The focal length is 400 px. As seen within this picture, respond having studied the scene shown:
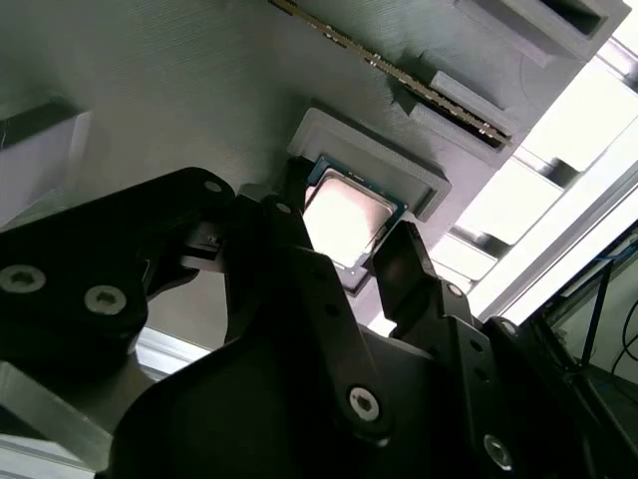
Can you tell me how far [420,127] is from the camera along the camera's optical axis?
14.0 cm

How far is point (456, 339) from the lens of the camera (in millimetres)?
92

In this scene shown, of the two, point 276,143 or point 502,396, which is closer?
point 502,396

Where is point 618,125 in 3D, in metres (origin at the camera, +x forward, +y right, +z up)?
(0.147, 0.113, 0.042)

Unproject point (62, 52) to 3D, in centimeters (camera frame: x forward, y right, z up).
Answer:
(12.9, -8.5, 6.1)

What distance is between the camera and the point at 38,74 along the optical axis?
0.437ft

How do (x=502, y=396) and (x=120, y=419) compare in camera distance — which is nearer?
(x=120, y=419)

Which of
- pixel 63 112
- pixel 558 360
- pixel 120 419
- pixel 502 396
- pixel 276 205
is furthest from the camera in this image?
pixel 558 360

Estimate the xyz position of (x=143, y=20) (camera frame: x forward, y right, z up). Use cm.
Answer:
(12.4, -5.6, 6.9)

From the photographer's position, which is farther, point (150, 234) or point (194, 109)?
point (194, 109)

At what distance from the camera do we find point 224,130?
0.142m

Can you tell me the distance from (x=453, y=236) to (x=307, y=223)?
6.8 cm

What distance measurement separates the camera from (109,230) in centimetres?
8.0

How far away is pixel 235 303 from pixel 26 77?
111 millimetres

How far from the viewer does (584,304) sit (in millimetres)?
1103

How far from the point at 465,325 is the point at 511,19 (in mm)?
87

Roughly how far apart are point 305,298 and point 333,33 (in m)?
0.083

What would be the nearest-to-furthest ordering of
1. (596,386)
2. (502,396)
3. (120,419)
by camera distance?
(120,419)
(502,396)
(596,386)

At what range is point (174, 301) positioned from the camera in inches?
7.30

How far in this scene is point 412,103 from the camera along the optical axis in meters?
0.118

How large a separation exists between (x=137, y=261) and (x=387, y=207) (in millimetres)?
90

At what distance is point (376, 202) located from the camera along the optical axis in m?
0.142

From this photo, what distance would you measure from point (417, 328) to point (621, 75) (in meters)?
0.118
